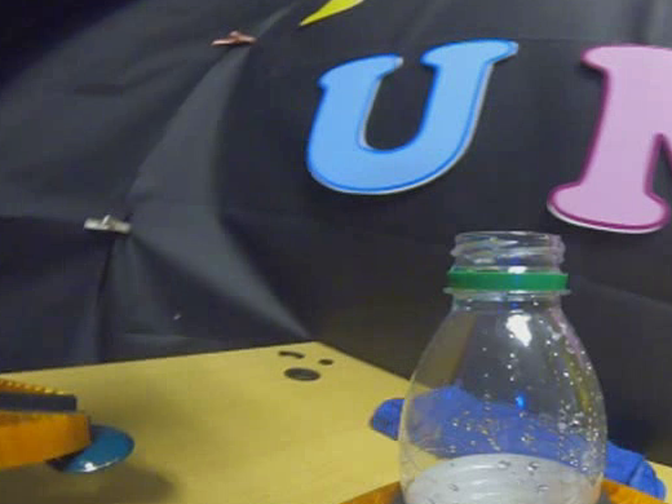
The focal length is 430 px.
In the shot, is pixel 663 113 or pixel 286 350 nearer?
pixel 663 113

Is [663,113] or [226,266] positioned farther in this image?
[226,266]

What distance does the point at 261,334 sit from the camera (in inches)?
26.30

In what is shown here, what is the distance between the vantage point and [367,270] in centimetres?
59.9

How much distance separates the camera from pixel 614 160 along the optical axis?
355mm

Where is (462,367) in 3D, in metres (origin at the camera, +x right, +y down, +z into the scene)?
(0.030, 0.032, 0.093)

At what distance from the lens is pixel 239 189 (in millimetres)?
671

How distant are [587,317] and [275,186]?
0.502m

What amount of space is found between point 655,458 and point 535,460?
435 mm

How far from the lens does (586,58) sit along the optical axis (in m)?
0.376

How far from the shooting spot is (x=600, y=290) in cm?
36.8

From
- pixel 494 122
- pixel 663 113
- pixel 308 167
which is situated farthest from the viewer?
pixel 308 167

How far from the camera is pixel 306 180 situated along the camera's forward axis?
0.643 metres

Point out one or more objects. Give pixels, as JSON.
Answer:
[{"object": "clear water bottle", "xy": [503, 442]}]

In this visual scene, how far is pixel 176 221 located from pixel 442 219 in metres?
0.446

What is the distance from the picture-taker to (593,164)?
0.372 meters

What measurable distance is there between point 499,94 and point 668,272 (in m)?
0.315

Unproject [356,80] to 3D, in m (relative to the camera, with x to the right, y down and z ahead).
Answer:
(0.005, -0.313, 0.622)
